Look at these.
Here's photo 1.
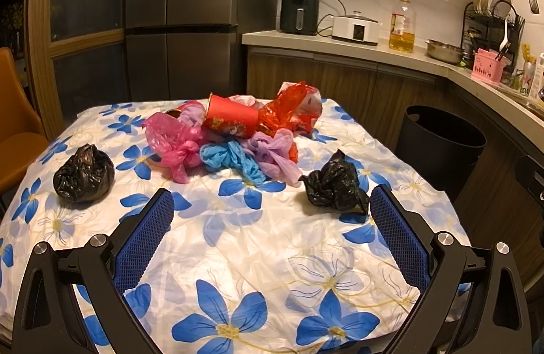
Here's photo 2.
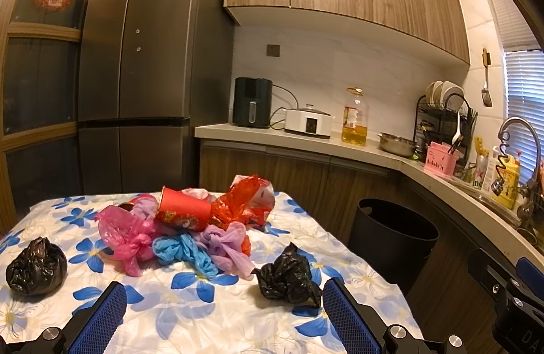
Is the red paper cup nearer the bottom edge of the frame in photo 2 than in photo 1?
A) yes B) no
A) yes
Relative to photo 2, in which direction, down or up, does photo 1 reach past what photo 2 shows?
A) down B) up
A) down
